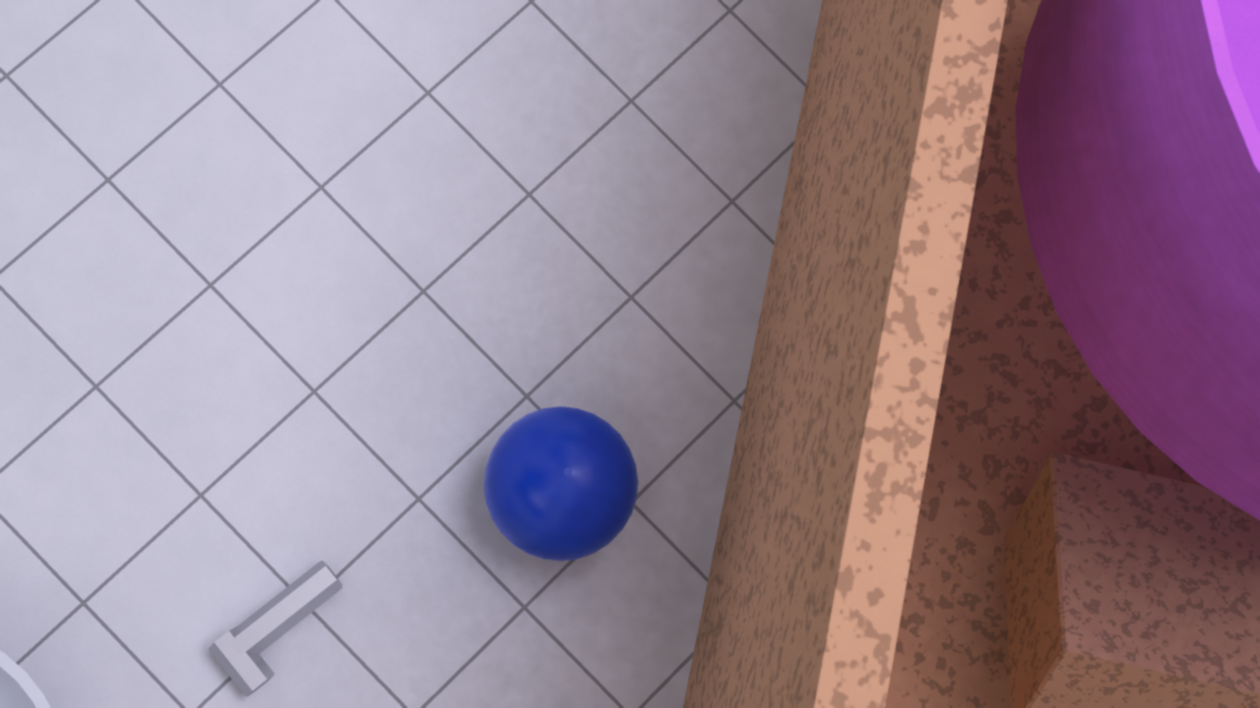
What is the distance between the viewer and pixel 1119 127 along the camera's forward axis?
0.394 meters

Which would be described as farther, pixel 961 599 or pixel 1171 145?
pixel 961 599

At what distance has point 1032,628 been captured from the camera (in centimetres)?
49.3

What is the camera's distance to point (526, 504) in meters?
0.490

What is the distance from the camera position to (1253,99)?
0.468 m

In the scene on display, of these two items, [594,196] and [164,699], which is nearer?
[164,699]

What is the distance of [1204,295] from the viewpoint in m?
0.384

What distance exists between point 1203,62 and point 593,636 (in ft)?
0.786

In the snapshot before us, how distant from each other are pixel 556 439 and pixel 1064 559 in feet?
0.424

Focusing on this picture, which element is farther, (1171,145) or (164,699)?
(164,699)

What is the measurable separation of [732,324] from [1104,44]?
16.8cm

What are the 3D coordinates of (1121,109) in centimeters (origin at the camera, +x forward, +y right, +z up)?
(39.2, 9.8, 4.9)

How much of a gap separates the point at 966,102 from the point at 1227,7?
12.6 centimetres

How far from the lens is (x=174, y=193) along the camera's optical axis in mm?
532

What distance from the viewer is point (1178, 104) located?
364 mm

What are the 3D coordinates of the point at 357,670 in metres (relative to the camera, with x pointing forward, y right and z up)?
(0.511, -0.071, -0.082)

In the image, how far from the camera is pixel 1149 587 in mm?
485
